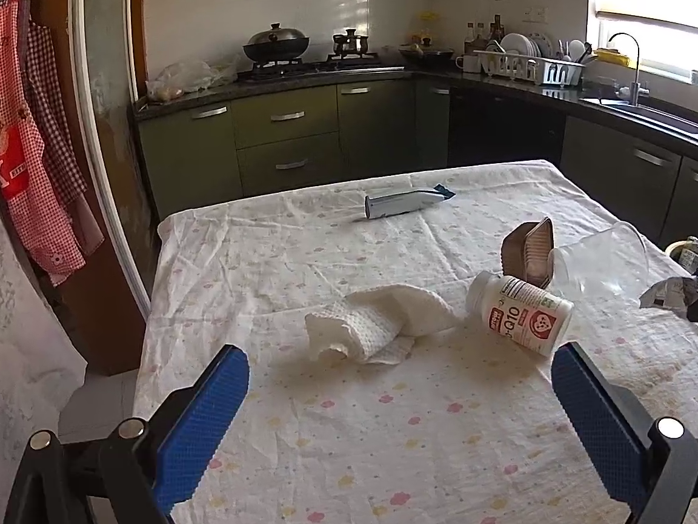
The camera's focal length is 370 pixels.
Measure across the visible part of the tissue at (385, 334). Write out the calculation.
Actual span ≈ 6.1 cm
Endpoints: (378, 287), (391, 364)
Span in pixels = sqrt((391 - 378)^2 + (364 - 287)^2) = 78 px
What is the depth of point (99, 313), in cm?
87.5
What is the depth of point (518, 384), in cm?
25.1
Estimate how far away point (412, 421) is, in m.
0.23
